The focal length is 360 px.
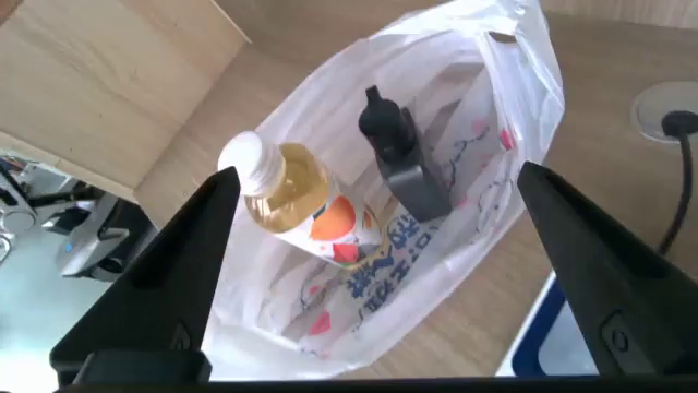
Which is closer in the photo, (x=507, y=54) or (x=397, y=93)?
(x=507, y=54)

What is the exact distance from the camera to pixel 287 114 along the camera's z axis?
0.983 ft

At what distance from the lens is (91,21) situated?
47.6 centimetres

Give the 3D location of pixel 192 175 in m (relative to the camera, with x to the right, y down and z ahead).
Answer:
(-0.242, -0.031, 0.551)

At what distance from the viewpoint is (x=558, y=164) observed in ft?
1.035

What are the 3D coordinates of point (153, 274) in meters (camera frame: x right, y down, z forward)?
(-0.042, 0.017, 0.077)

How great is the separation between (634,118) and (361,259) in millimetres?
269

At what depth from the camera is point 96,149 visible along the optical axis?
21.49 inches

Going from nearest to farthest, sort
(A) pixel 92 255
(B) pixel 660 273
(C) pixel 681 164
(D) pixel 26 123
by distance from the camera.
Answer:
(B) pixel 660 273 → (C) pixel 681 164 → (D) pixel 26 123 → (A) pixel 92 255

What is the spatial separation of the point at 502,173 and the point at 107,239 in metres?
1.921

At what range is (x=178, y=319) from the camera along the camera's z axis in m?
0.077

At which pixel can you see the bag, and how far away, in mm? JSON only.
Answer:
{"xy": [327, 317], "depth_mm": 342}

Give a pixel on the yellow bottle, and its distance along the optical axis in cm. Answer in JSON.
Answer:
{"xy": [295, 191], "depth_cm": 24.5}

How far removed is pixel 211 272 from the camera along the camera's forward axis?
9.6cm

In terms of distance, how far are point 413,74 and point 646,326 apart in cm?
32.3

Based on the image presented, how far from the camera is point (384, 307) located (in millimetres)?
295

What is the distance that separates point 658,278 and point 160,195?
2.024ft

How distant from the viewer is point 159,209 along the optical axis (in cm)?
55.4

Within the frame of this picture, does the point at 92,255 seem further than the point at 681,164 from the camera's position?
Yes

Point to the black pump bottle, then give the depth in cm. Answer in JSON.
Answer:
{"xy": [404, 164], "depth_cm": 26.9}
